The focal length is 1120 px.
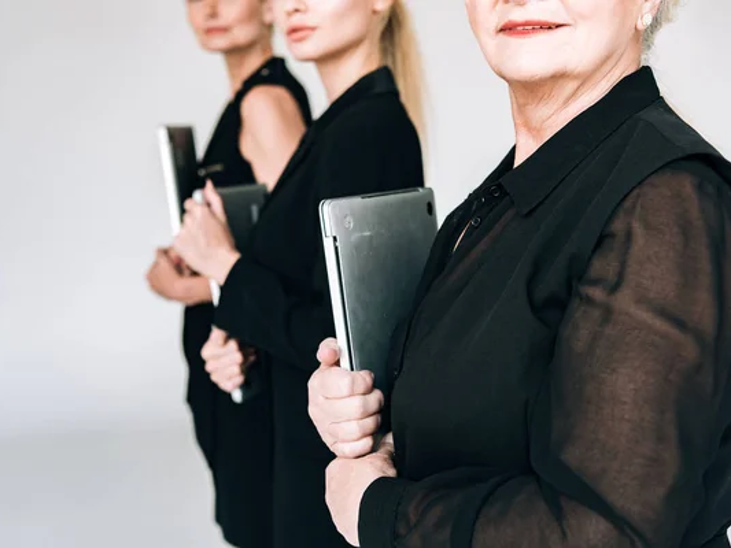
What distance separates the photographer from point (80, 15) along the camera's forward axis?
18.5 ft

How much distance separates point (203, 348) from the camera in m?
2.50

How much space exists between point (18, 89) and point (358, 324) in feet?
15.1

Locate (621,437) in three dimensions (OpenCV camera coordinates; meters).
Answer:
(0.23, 0.15, 1.00)

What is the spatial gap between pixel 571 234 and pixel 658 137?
0.13 meters

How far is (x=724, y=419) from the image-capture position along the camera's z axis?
1074mm

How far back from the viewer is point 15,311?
5828 mm

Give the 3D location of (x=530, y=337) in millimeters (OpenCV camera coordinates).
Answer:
(162, 63, 1104)

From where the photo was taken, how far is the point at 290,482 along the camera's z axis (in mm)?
2175

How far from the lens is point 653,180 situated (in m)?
1.05

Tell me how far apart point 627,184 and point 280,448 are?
1305mm

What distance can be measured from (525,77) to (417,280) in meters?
0.47

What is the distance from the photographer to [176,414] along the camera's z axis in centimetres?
567

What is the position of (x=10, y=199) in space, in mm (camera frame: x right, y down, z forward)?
(-1800, -379, 5714)

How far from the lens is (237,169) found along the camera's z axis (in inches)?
111

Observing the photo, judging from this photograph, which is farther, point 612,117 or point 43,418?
point 43,418

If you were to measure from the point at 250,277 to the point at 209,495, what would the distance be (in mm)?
2596

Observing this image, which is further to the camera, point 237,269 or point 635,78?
point 237,269

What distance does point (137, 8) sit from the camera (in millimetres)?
5661

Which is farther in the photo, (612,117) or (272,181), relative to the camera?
(272,181)

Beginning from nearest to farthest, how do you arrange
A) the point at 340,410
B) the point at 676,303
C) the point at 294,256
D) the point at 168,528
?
the point at 676,303 → the point at 340,410 → the point at 294,256 → the point at 168,528

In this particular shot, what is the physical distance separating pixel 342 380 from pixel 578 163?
17.1 inches

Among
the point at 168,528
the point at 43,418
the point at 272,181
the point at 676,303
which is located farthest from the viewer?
the point at 43,418
